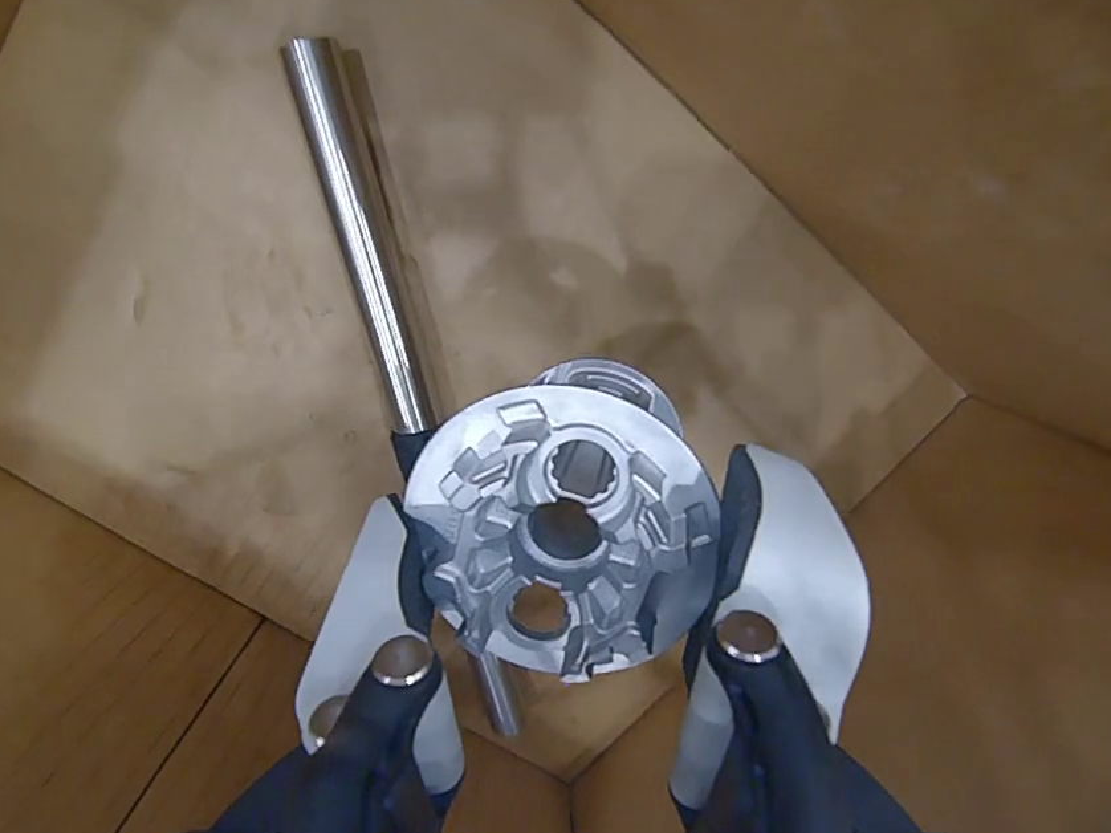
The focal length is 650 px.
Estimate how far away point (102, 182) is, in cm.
16.9
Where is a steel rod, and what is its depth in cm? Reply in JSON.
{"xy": [363, 222], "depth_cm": 16.8}
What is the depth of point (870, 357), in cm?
19.9
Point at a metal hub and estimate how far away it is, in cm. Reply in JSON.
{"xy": [560, 544], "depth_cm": 10.3}
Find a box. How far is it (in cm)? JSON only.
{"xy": [1093, 102], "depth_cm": 6.2}
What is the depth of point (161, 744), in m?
0.170
